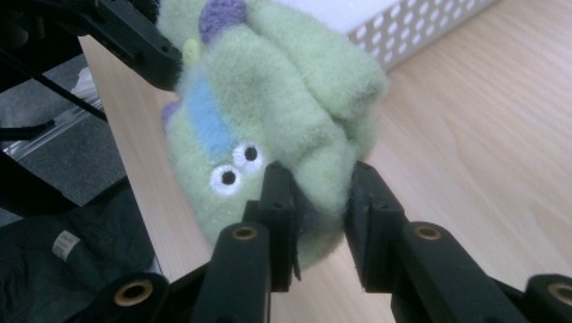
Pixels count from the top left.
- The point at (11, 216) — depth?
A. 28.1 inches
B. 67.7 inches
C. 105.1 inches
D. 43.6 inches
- D.
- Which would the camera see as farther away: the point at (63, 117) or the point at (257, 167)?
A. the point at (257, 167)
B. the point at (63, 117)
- B.
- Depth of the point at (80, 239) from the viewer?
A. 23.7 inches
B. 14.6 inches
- B.
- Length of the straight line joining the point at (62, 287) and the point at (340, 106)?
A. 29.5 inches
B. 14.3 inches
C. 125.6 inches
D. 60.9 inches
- B.
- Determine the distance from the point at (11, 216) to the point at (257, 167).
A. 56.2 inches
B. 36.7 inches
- A.
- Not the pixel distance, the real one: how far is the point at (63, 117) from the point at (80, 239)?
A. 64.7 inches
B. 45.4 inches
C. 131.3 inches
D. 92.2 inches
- B.
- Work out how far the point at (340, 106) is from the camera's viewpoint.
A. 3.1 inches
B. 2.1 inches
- A.
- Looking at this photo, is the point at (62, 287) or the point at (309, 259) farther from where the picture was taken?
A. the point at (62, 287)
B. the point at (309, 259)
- A.
